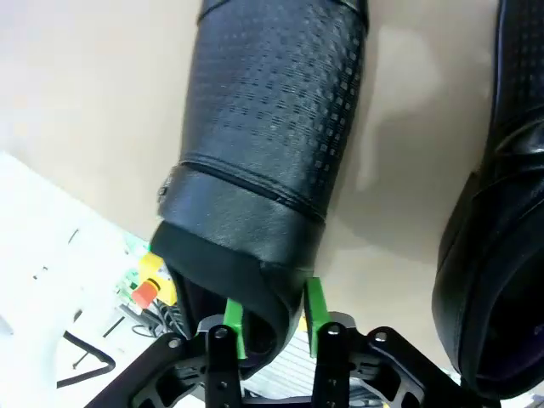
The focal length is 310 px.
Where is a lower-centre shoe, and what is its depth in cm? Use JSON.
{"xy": [274, 81], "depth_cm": 11.2}
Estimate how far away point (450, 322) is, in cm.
11.3
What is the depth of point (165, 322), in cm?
62.3
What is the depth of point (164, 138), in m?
0.21
